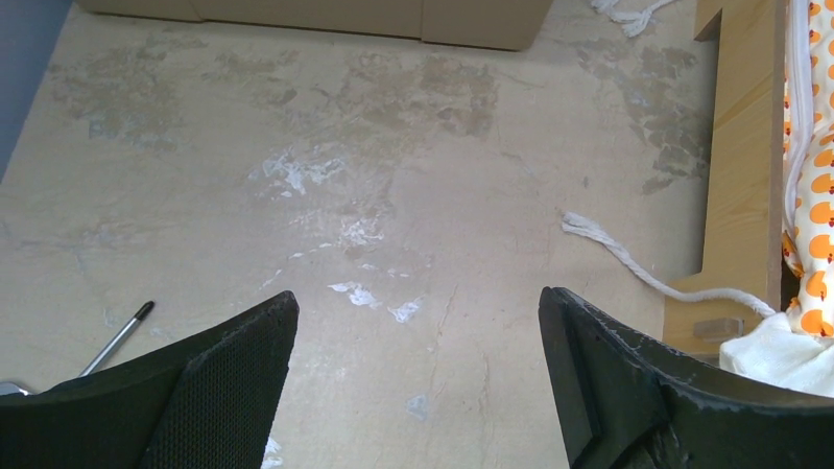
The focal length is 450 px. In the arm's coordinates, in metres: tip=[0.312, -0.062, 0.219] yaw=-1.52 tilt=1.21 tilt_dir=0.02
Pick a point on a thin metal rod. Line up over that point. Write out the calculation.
Thin metal rod: pixel (142, 312)
Where the gripper would land: (415, 352)
Offset right in the picture ≈ -0.200 m
Offset up in the picture ≈ 0.023 m
Picture right, in the arm's axes = (cos(yaw), sin(yaw)) = (cos(-1.52), sin(-1.52)) = (0.051, -0.999)
Picture up, in the arm's axes = (-sin(yaw), cos(yaw)) = (0.999, 0.051)
Move = offset right × picture right + offset up × picture up = -0.200 × (0.051, -0.999) + 0.023 × (0.999, 0.051) = (0.013, 0.201) m
New position = tip + move = (0.312, -0.062) + (0.013, 0.201) = (0.325, 0.139) m
Distance to move = √(0.013² + 0.201²) = 0.201 m
Already lined up (within 0.02 m)? 0.201 ≥ 0.02, so no
